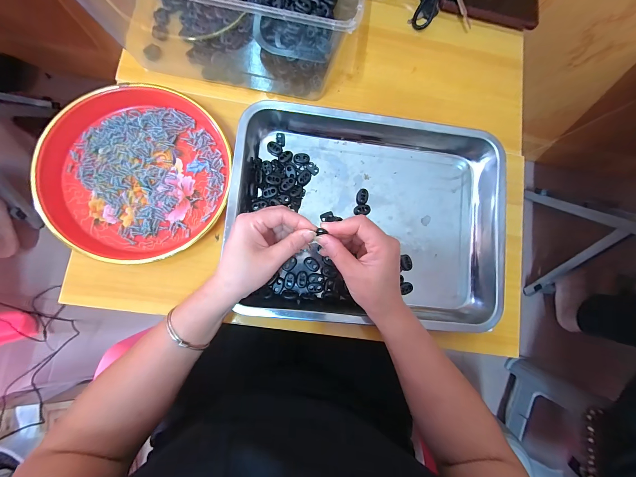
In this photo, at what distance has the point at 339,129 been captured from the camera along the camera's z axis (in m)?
0.38

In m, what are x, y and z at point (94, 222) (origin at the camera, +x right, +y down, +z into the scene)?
(-0.278, -0.020, 0.337)

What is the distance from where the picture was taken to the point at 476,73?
1.446 ft

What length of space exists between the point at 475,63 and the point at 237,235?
1.588 ft

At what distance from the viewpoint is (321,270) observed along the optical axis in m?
0.36

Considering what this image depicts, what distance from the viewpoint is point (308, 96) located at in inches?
15.69

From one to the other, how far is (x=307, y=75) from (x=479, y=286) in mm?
381

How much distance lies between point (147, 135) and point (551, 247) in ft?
4.02

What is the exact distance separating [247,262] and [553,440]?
1.50 m

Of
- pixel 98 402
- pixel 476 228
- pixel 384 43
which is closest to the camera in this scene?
pixel 98 402

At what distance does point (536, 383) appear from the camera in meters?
0.89

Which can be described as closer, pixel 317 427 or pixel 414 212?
pixel 317 427

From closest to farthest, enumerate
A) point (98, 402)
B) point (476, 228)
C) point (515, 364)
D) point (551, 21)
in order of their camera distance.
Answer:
point (98, 402), point (476, 228), point (551, 21), point (515, 364)

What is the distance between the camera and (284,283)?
0.35 metres

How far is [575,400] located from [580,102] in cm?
98.0

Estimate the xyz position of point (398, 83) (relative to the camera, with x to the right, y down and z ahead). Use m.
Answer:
(0.126, -0.244, 0.426)

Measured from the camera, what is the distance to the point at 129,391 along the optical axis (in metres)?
0.25

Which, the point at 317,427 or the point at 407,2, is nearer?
the point at 317,427

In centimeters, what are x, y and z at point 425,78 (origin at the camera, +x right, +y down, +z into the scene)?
(17.3, -25.6, 43.4)

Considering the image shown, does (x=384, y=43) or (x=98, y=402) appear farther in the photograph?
(x=384, y=43)

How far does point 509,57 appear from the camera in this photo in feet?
1.50

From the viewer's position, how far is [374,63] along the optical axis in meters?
0.43

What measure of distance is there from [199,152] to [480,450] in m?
0.48
